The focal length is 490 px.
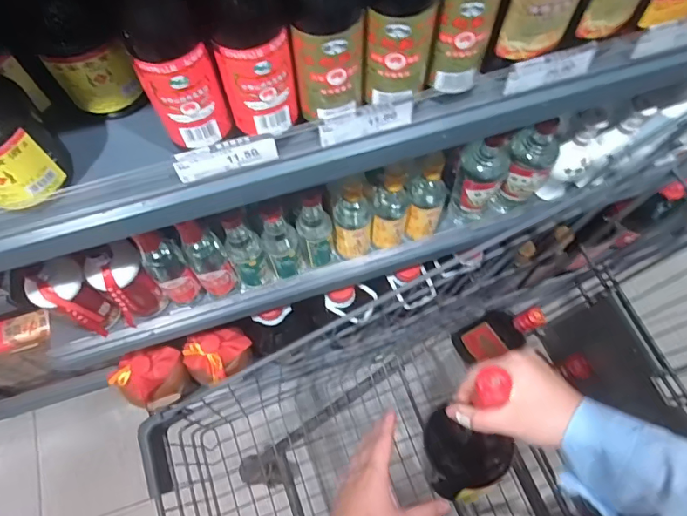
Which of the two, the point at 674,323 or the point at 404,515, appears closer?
the point at 404,515

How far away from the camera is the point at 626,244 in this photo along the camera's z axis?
63.5cm

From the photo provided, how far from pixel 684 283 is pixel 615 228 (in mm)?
113

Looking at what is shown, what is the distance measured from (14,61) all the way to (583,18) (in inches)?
22.32

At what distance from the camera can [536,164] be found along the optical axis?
2.436 ft

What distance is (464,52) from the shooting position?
18.68 inches

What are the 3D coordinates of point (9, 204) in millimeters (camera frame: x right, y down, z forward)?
(-312, -50, 454)

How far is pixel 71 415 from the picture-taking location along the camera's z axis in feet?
3.905

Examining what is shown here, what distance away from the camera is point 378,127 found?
20.21 inches

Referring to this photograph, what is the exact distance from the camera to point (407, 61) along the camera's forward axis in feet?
1.482

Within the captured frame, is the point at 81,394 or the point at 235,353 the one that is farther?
the point at 81,394

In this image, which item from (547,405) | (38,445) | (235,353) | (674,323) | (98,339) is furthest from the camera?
(38,445)

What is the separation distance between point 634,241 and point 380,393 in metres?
0.444

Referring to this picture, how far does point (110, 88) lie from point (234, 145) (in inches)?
5.67

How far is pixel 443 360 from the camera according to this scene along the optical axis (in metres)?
1.239

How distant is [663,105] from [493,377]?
602 mm

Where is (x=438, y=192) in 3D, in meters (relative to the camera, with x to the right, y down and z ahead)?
(0.146, -0.101, 0.749)

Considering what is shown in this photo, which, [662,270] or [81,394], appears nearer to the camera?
[662,270]

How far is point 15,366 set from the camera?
0.982 metres

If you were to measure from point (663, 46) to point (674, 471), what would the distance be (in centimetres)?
44.7

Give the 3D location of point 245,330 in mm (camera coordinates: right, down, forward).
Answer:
(-208, 155, 1032)

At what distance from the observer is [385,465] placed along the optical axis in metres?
0.471

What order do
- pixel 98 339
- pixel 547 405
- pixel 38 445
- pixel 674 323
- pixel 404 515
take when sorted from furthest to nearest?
pixel 38 445, pixel 98 339, pixel 674 323, pixel 404 515, pixel 547 405
